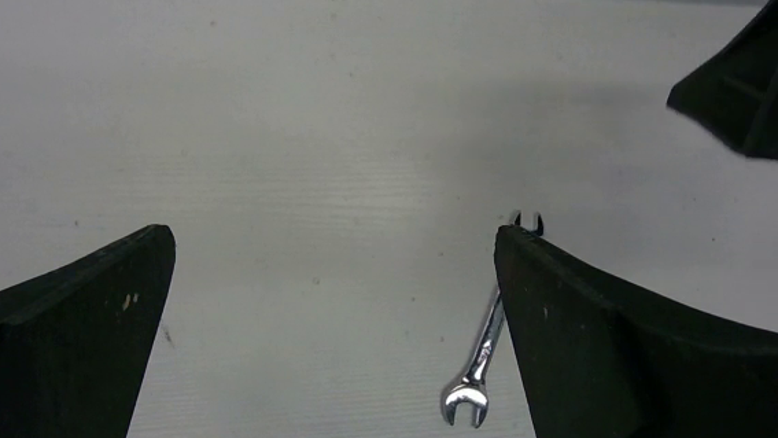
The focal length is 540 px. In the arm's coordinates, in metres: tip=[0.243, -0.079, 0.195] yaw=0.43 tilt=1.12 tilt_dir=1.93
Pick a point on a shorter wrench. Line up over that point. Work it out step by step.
Shorter wrench: at (467, 390)
Going straight down, the gripper lands at: (299, 275)
Error right in the image ~ 0.108 m
Error up in the image ~ -0.072 m
Image right, in the arm's axes = (cos(yaw), sin(yaw)) = (cos(0.43), sin(0.43)) = (0.909, 0.417)
Image up, in the arm's axes = (-sin(yaw), cos(yaw)) = (-0.417, 0.909)
Move = error right * image right + error up * image up = 0.108 * (0.909, 0.417) + (-0.072) * (-0.417, 0.909) = (0.128, -0.020) m
Target = tip + move = (0.243, -0.079) + (0.128, -0.020) = (0.371, -0.099) m
Length of the move = sqrt(0.128**2 + (-0.020)**2) = 0.130 m
Lined up before moving (within 0.02 m)? 0.130 >= 0.02, so no
